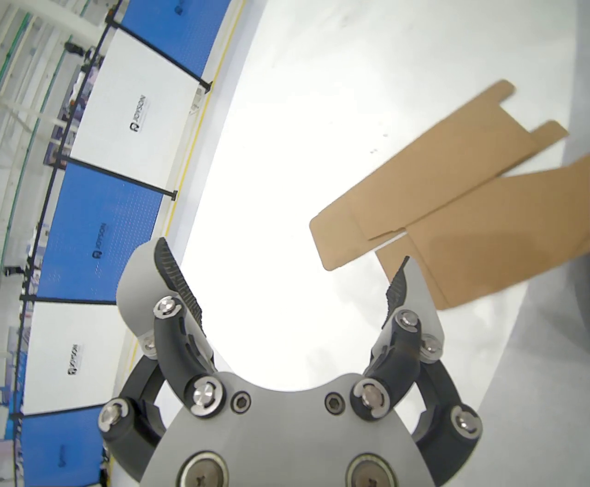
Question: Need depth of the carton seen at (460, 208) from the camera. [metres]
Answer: 0.18 m.

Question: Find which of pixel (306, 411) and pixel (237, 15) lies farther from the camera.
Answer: Pixel (237, 15).

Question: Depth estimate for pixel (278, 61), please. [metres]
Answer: 0.43 m.

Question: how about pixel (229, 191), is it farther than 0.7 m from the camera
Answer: Nope.

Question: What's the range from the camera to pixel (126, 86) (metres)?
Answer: 2.08 m.

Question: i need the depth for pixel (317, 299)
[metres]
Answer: 0.26 m.

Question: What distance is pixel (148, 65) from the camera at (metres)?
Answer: 2.17 m.

